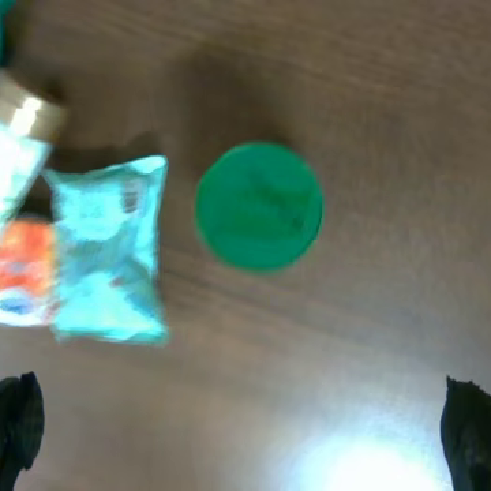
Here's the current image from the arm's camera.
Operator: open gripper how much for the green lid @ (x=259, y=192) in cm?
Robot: about 6.3 centimeters
